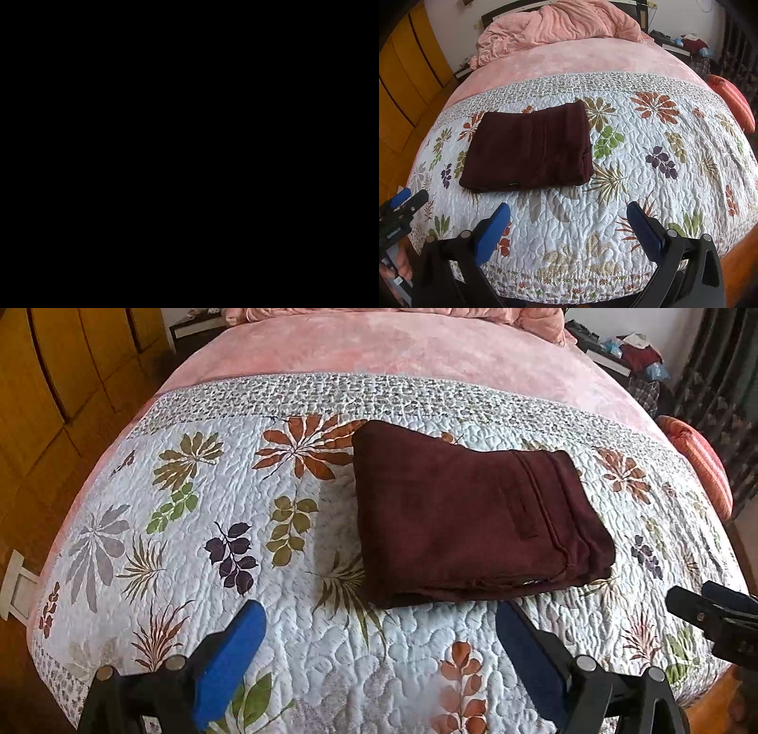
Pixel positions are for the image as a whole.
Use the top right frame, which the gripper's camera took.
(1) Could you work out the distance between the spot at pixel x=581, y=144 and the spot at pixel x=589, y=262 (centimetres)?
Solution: 20.7 cm.
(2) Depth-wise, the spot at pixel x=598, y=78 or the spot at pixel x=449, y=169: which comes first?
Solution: The spot at pixel x=449, y=169.
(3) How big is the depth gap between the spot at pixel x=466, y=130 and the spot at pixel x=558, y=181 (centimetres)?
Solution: 19.4 cm.
